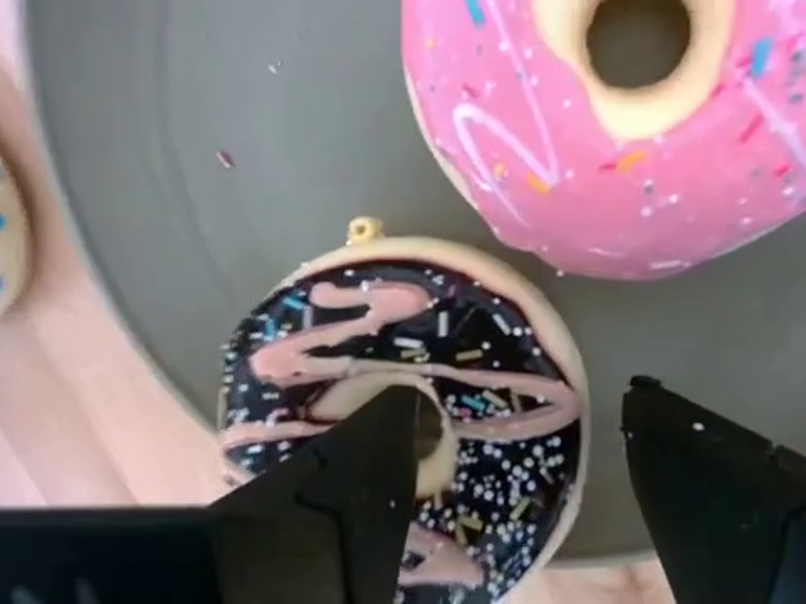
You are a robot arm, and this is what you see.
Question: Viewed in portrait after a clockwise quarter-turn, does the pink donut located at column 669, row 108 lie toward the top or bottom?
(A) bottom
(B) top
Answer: (A) bottom

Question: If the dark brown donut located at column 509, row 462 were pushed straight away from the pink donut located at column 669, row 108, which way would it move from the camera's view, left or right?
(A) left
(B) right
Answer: (A) left

